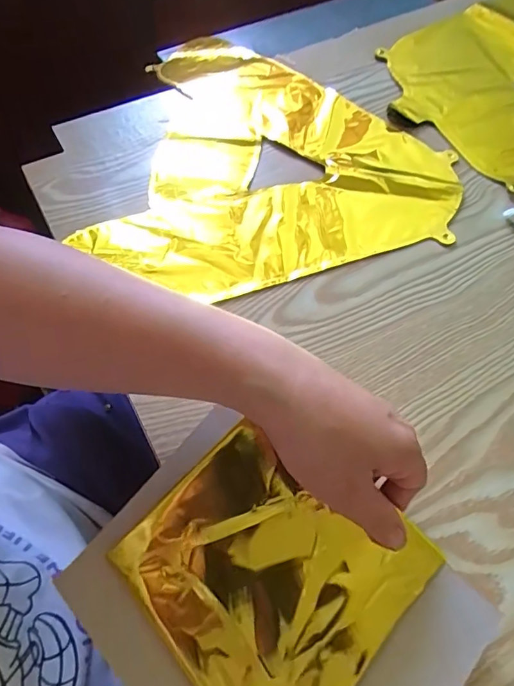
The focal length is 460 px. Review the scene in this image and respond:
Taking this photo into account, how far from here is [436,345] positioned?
1.187ft

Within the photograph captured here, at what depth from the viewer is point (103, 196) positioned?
40.8 centimetres

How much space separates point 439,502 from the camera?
0.31 m

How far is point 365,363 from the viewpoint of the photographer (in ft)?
1.15

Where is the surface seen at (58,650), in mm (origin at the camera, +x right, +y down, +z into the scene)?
(-122, 187, 298)

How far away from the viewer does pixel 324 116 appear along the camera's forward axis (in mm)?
485

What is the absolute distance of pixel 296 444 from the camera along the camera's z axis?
228 mm

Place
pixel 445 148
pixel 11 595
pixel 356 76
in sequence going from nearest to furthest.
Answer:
1. pixel 11 595
2. pixel 445 148
3. pixel 356 76

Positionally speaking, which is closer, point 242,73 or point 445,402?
point 445,402

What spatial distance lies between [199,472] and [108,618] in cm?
9.1

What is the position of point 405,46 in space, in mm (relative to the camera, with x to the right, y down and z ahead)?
(186, -372, 555)

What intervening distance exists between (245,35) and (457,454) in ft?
1.88

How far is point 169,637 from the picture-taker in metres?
0.26

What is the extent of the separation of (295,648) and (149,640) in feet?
0.26

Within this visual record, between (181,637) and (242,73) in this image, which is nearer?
(181,637)

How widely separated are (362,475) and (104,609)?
16.4cm

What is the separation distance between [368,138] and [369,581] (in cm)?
40.5

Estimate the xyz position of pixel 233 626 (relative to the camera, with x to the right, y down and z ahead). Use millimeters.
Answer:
(-13, 152, 263)

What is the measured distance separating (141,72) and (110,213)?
10.66 inches

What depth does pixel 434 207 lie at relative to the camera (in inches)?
16.82

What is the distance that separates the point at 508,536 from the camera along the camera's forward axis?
30.2cm

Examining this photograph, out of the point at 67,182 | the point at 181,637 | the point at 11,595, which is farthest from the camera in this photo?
the point at 67,182

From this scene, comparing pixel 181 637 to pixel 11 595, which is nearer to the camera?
pixel 181 637
